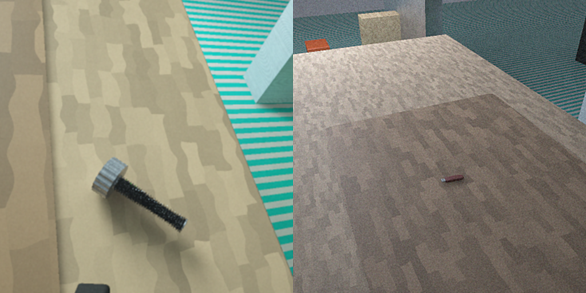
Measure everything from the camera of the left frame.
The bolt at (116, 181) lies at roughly 15.2 centimeters from the camera.
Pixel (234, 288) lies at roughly 14.9 centimeters from the camera.
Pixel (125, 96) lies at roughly 19.9 centimeters from the camera.
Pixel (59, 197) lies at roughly 15.6 centimeters from the camera.
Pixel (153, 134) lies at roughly 18.8 centimeters from the camera.
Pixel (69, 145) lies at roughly 17.3 centimeters from the camera.
